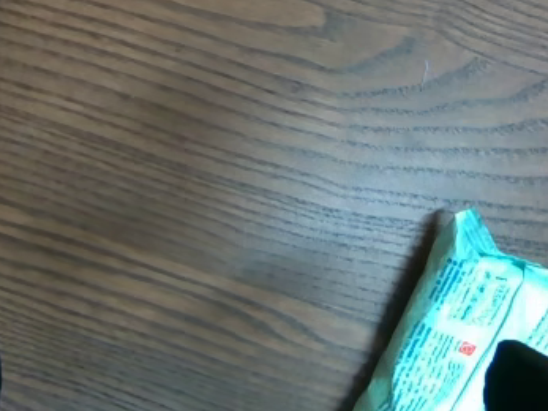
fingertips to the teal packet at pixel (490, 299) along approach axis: 3.0 inches
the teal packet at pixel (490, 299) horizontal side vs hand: Right
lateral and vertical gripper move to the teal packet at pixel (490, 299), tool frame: 3.6 inches to the right and 1.8 inches down
